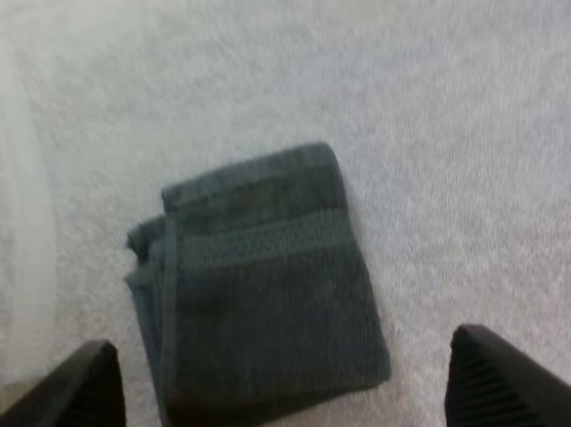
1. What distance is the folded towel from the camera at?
around 39.3cm
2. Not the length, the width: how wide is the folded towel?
around 15.2cm
